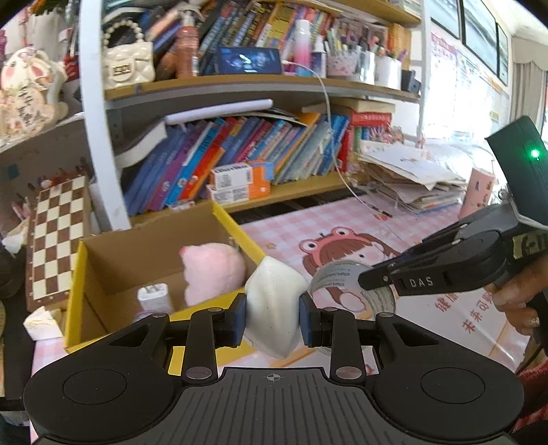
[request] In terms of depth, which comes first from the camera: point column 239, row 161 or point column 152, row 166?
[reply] Point column 152, row 166
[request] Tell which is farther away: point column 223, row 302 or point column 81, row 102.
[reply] Point column 81, row 102
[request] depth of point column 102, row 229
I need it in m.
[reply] 0.500m
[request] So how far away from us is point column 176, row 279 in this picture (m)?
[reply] 0.424m
